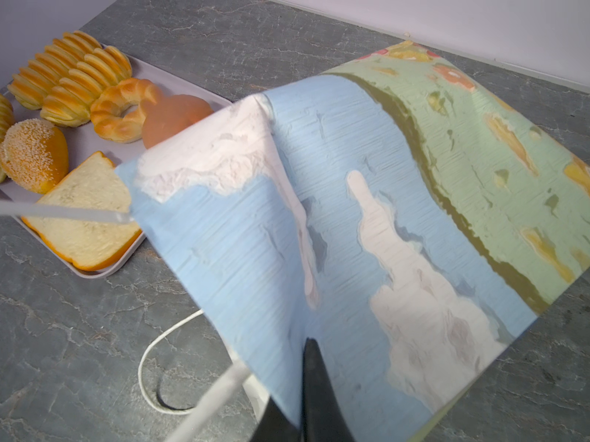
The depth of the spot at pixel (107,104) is 35 centimeters.
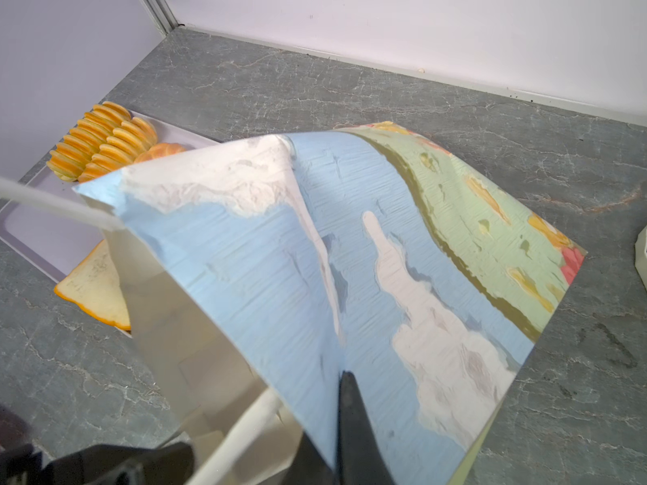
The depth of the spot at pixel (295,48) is 52 centimeters.
